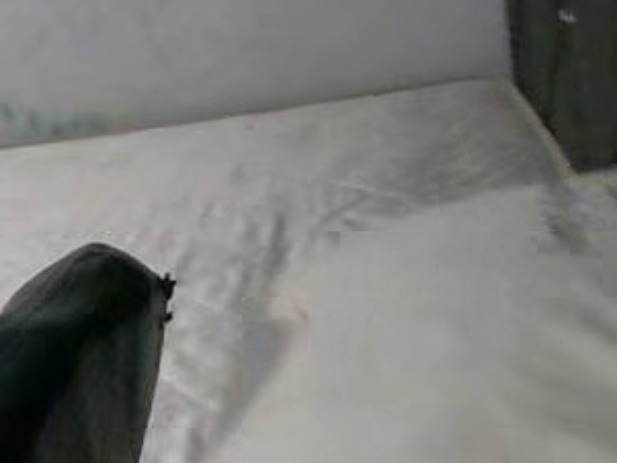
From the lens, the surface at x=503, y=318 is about 14 inches away.
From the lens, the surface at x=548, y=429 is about 11 inches away.
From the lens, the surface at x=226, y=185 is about 43 inches away.
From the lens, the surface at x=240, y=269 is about 34 inches away.
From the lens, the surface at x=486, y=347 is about 13 inches away.
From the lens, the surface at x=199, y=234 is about 38 inches away.
